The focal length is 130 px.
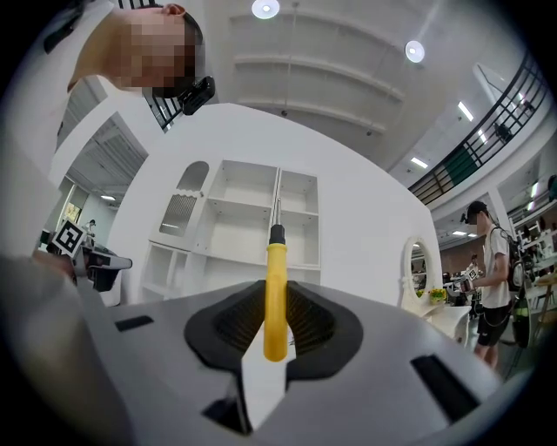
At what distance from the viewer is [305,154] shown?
1.295 m

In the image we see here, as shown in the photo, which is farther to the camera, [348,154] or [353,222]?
[348,154]

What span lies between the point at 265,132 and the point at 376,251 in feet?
5.565

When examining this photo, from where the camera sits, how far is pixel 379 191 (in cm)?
124.3

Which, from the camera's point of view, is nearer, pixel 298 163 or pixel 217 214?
pixel 217 214

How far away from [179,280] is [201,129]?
1736 millimetres

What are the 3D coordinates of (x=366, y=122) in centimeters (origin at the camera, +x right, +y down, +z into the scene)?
(311.7, -343.2, 349.2)

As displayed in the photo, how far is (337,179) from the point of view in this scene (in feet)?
3.961

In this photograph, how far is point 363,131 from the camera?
12.086 feet

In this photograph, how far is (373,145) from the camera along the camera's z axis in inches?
152.26

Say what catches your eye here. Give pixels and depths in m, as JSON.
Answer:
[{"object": "screwdriver", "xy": [274, 297], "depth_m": 0.102}]

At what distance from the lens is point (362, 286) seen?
33.23 inches

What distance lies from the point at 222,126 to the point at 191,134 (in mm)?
418

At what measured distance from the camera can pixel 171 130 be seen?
137.5cm

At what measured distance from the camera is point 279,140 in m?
1.348

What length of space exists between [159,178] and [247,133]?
108.0 cm

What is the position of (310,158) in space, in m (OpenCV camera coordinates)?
(0.328, -0.627, 1.274)

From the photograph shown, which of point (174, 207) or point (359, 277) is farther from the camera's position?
point (359, 277)
